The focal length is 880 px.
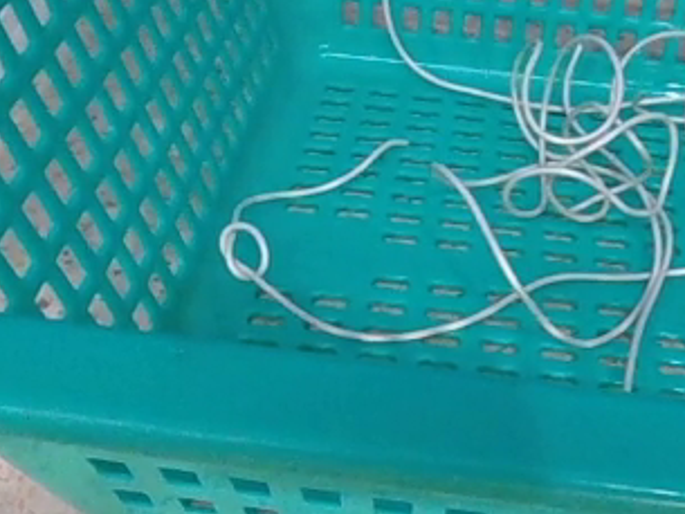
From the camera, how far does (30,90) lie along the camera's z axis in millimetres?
172

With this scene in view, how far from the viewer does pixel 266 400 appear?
0.280 feet

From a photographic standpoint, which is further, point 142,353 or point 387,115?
point 387,115

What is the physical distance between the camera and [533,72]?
303 mm

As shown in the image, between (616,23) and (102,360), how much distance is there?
9.86 inches

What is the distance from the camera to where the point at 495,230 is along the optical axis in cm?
25.4

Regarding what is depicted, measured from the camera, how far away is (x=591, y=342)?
0.22m

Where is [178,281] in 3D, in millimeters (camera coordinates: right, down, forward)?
(-40, 6, 223)

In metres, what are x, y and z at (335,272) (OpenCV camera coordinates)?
(-0.002, 0.004, 0.241)

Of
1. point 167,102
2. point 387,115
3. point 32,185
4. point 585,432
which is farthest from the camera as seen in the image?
point 387,115

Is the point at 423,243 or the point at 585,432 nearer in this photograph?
the point at 585,432

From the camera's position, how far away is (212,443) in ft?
0.27

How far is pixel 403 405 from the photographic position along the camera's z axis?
8.5 cm

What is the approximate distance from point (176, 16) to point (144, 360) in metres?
0.16

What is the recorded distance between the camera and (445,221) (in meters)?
0.26

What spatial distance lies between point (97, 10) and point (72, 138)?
0.095 feet

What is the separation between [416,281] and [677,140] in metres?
0.11

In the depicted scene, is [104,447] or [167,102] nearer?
[104,447]

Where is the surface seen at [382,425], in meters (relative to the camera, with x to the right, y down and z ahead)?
(0.004, 0.016, 0.083)

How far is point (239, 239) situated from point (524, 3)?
12.9cm

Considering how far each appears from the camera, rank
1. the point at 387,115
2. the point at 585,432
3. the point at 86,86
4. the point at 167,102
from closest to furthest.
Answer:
the point at 585,432 → the point at 86,86 → the point at 167,102 → the point at 387,115

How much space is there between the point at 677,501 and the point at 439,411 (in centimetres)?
2.4

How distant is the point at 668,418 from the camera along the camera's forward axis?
8.3 cm
